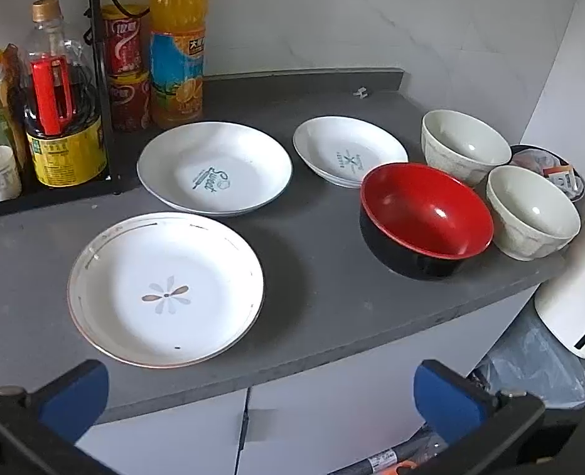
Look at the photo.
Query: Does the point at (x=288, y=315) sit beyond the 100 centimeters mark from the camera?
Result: no
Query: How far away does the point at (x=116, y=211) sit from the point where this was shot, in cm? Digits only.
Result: 57.4
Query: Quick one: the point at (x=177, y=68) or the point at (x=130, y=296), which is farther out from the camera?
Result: point at (x=177, y=68)
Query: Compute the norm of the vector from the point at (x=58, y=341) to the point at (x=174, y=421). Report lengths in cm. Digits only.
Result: 15.2
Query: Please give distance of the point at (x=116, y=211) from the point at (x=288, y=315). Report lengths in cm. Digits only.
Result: 26.4
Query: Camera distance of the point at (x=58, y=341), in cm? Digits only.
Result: 42.7
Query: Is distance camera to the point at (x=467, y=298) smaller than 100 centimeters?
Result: yes
